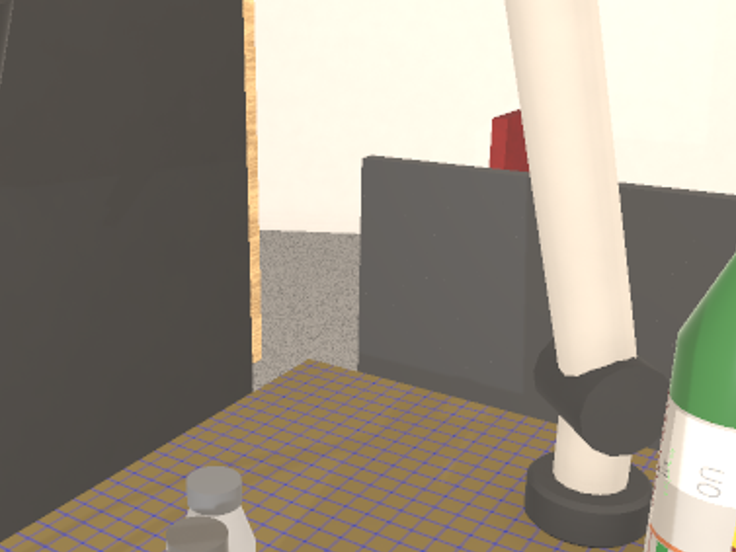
- 61 cm — is point [371, 426] closer than that to the camera? Write 1 for yes and 0 for no.
- 0
- Please report the distance between the lens and point [47, 412]. [cm] A rough figure will do.
- Somewhere near 77 cm.
- Out of point [391, 387] and point [457, 500], which one is the farther away?
- My answer is point [391, 387].
- Of point [580, 426] and point [448, 168], which lies nearer to the camera?
- Point [580, 426], I think.
- Compute the norm of the vector from point [448, 168] to point [371, 426]. [cm] A rough figure will do.
- About 29 cm, straight-line.
